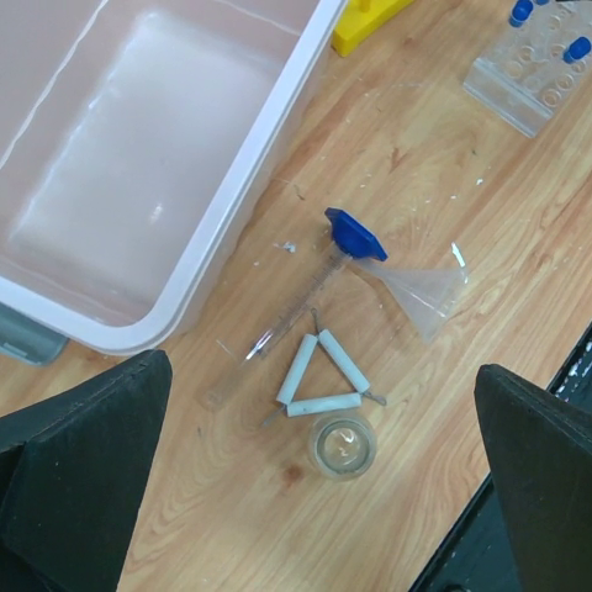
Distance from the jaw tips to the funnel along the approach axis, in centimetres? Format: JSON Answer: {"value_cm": 19.6}
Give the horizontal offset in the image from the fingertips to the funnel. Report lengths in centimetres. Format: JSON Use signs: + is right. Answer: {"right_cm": 7.6}
